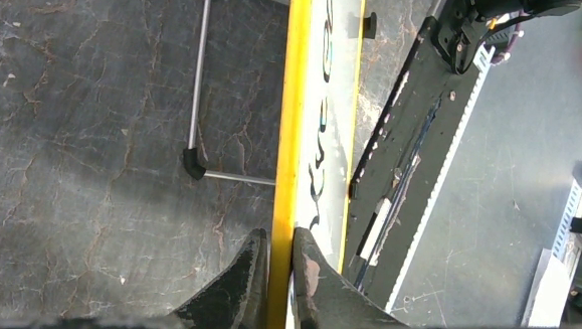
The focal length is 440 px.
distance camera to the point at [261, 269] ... 107 millimeters
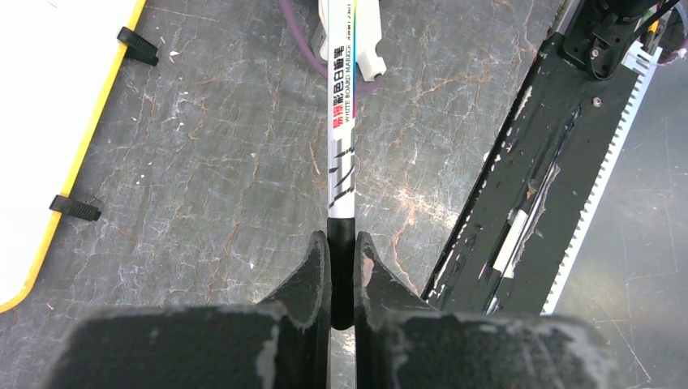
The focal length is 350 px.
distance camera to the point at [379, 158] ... 359 millimeters
